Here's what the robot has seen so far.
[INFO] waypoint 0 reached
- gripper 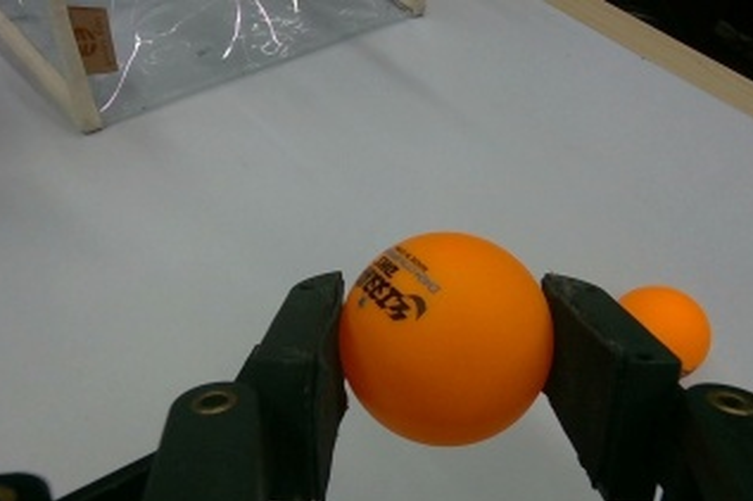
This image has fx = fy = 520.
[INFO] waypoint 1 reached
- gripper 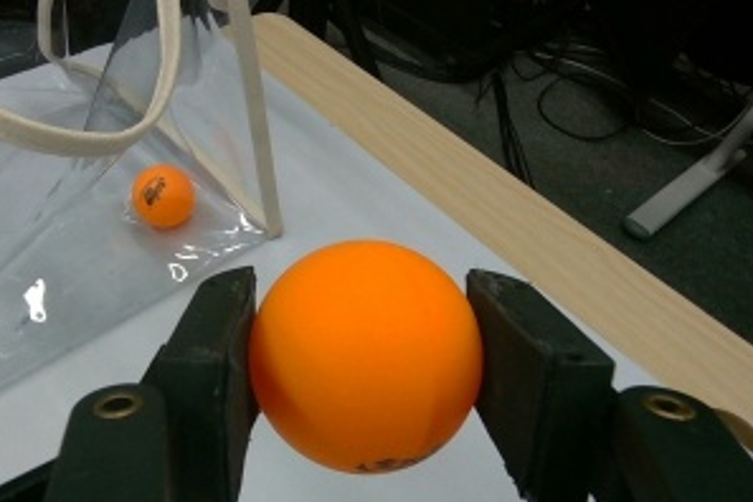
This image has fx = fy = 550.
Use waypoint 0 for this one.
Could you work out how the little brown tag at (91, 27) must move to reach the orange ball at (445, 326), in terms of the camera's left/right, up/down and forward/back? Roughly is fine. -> 161 mm to the right, 134 mm down and 182 mm back
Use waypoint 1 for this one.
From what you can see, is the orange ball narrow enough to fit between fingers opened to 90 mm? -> yes
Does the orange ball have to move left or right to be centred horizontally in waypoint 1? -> right
